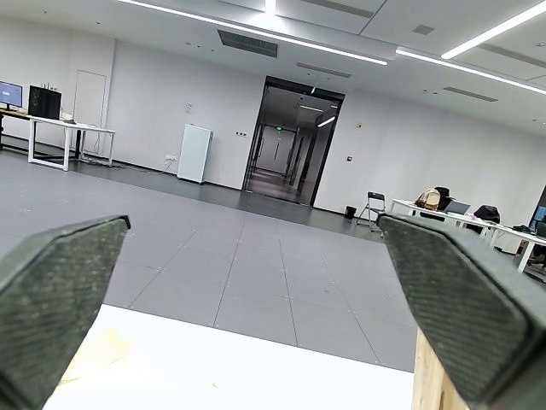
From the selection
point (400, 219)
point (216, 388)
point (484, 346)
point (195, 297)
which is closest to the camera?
point (484, 346)

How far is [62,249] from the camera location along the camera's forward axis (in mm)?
70

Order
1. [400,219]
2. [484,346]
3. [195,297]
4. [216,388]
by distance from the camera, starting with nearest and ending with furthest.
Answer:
[484,346], [400,219], [216,388], [195,297]

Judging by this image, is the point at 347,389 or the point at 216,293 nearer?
the point at 347,389

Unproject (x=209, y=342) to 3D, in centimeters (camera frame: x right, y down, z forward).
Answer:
(-8.9, 19.0, 38.5)

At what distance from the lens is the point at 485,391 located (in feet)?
0.20

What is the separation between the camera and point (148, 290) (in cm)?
151.3

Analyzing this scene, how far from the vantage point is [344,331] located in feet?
5.11

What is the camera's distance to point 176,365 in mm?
338

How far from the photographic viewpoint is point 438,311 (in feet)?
0.24

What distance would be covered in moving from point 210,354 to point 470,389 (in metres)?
0.36

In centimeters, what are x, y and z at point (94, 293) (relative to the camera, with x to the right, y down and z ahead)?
(-5.6, 2.5, 8.2)

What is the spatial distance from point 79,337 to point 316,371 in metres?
0.38

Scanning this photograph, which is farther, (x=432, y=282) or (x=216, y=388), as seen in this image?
(x=216, y=388)

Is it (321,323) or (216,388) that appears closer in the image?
(216,388)

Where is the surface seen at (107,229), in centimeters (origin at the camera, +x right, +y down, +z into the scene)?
(-5.4, 0.5, 8.7)

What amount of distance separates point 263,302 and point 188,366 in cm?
136.9

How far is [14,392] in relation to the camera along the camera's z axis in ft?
0.20

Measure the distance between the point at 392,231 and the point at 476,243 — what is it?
0.02 metres

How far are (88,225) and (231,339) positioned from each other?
0.37 m

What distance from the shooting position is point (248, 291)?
174.2cm

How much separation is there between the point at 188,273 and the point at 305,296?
0.85 m

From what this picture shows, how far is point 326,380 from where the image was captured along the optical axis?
0.37 metres
